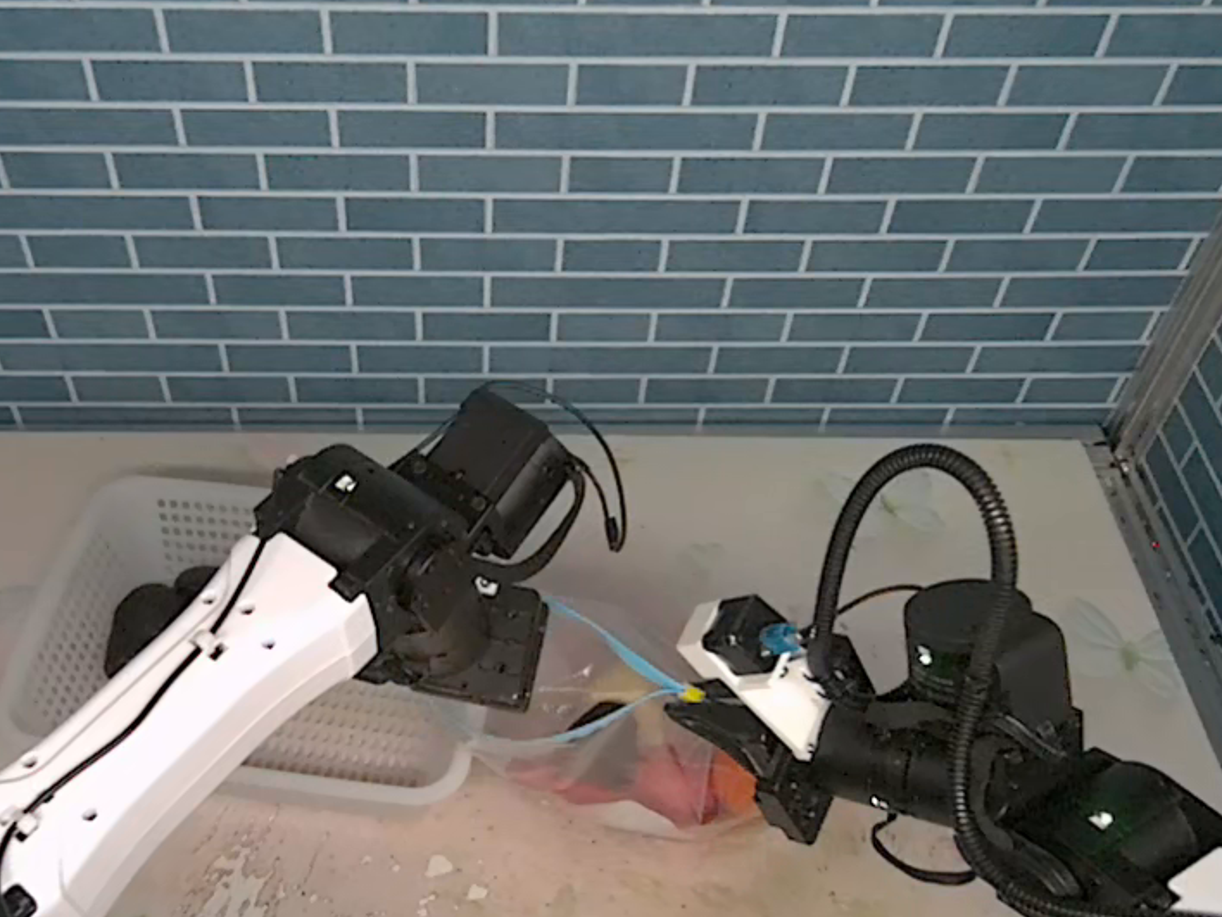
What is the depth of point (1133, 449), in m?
1.265
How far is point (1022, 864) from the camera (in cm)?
55.9
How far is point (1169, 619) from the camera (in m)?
1.128
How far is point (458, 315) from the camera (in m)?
1.161
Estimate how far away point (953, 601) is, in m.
0.604
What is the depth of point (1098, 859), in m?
0.542
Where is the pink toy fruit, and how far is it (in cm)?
(682, 777), 79.1 cm
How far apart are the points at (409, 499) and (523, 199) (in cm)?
58.8
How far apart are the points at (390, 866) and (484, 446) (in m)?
0.446
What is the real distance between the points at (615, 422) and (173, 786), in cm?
82.9
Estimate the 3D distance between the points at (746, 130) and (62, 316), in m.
0.626
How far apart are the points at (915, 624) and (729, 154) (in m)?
0.565
